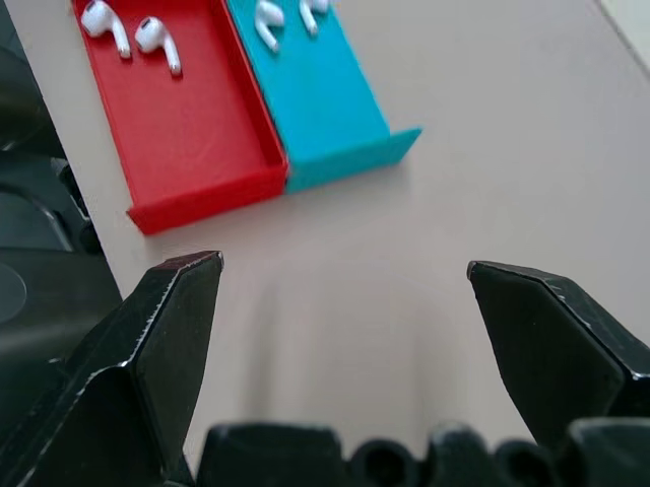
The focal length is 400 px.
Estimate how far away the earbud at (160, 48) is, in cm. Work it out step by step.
Actual size ≈ 3.3 cm
Endpoints: (141, 22), (178, 74)
Apparent size = sqrt((178 - 141)^2 + (74 - 22)^2) = 64 px
Depth = focal length * actual size / apparent size = 400 * 3.3 / 64 = 20.6 cm
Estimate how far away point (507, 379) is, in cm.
8.6
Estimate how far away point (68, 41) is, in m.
0.22
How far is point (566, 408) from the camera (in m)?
0.07
